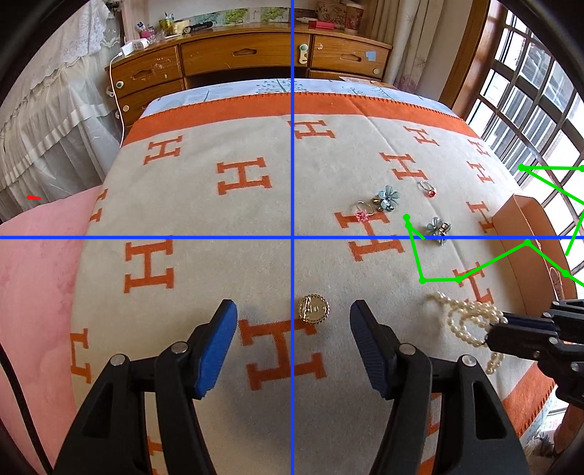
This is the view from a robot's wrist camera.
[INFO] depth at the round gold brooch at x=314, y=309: 13.5 centimetres
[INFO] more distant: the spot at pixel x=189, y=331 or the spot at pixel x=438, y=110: the spot at pixel x=438, y=110
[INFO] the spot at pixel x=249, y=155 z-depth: 20.6 centimetres
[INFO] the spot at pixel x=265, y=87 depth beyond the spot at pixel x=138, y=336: 18.8 centimetres
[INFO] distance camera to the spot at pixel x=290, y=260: 15.4 centimetres
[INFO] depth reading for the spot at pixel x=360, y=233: 16.8 centimetres
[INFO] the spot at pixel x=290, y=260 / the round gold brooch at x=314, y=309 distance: 3.9 centimetres
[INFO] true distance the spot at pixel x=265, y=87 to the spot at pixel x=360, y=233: 30.9 centimetres
